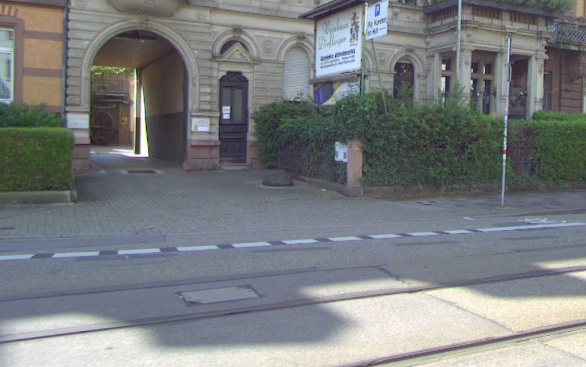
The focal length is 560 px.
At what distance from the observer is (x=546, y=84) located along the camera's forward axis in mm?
23459

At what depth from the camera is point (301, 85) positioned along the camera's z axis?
18933 mm

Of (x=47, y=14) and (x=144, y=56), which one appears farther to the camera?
(x=144, y=56)

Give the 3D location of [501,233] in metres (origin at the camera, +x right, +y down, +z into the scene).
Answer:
(3.15, 0.73, 8.31)

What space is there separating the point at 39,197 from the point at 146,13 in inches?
302

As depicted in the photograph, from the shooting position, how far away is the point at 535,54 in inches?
793

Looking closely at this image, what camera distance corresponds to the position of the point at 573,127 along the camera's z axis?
615 inches

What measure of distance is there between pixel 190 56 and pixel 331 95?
6.06m

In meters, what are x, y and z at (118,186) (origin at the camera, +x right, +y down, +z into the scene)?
(-3.92, 0.06, 12.87)

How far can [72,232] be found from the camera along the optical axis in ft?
26.7

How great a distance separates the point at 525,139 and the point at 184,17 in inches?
413

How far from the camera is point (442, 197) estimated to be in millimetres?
12689

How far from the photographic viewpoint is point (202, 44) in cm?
1709

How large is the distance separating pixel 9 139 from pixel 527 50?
57.1 feet

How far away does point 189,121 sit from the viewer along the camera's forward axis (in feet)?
56.2

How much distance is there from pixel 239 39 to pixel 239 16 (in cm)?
73

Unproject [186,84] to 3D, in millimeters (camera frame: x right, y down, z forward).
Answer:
(-3242, -2921, 17165)

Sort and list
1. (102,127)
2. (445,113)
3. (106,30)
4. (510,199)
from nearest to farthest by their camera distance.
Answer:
1. (510,199)
2. (445,113)
3. (106,30)
4. (102,127)

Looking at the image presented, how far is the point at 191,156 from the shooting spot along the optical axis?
1720 centimetres

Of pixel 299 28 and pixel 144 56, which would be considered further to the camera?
pixel 144 56

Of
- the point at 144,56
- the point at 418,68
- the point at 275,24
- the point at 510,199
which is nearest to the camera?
the point at 510,199

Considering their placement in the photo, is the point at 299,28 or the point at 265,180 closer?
the point at 265,180

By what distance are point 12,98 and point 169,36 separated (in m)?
4.56
